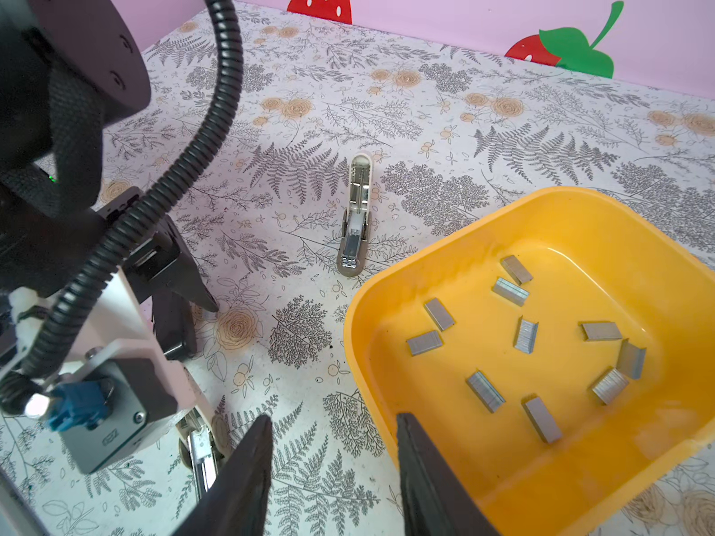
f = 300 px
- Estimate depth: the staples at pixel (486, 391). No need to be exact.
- It's about 0.24 meters away.
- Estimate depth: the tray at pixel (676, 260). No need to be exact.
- It's about 0.23 meters away.
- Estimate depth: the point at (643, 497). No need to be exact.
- It's about 0.22 meters away.
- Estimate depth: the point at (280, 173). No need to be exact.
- It's about 0.37 meters away.
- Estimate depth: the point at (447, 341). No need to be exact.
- It's about 0.27 meters away.
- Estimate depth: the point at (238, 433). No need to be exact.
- It's about 0.24 meters away.
